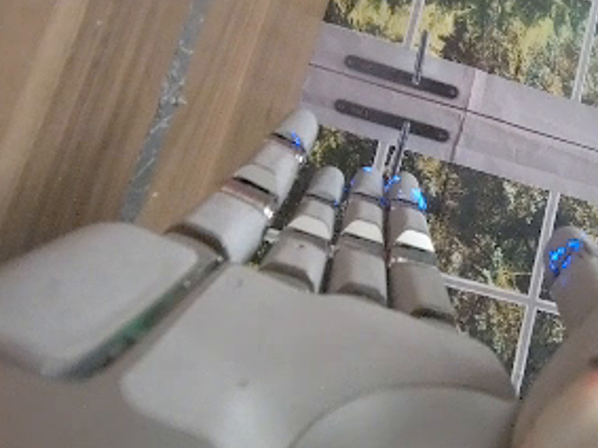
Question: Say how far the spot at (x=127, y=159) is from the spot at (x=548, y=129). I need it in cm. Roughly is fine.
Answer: 42cm

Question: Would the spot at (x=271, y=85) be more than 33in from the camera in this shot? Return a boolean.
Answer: False

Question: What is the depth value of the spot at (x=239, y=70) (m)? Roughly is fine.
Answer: 0.33m

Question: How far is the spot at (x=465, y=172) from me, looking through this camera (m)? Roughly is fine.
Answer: 0.48m

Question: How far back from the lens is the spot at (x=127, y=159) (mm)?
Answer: 238mm

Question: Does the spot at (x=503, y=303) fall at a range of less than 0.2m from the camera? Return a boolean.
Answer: False

